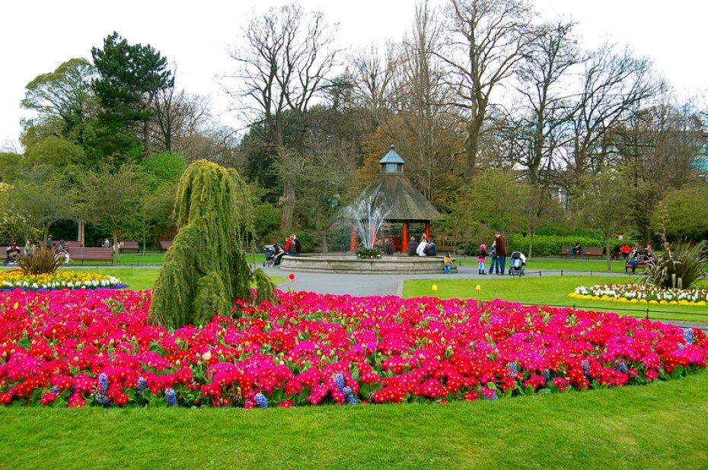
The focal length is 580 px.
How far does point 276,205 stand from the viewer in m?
50.4

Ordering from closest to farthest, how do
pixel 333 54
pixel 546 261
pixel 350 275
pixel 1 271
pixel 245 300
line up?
pixel 245 300, pixel 1 271, pixel 350 275, pixel 546 261, pixel 333 54

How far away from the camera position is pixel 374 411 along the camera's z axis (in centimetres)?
544

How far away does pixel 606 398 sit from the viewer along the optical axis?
604 centimetres

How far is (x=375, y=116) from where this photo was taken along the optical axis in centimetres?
5306

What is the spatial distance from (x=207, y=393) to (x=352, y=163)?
4581 centimetres

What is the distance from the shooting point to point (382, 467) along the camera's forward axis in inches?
175

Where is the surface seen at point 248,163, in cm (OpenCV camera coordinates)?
(-887, -605, 4909)

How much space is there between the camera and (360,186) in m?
45.8

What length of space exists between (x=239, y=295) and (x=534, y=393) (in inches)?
194

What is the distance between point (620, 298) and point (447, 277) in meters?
8.38

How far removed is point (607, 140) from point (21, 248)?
129ft

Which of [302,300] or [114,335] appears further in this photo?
[302,300]

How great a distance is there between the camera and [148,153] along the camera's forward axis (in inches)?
1871

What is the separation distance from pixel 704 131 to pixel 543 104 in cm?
1058

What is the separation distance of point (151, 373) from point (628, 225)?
34251 mm

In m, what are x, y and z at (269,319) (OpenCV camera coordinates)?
(-1.27, 1.27, 8.72)

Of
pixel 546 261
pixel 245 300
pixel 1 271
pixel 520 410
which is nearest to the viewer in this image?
pixel 520 410

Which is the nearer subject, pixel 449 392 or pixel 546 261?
pixel 449 392

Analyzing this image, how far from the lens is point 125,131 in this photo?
153 feet

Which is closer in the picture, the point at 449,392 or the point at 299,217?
the point at 449,392

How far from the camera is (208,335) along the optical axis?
725 cm

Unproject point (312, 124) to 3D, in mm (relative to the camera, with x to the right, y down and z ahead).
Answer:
(-3525, -9410, 49562)
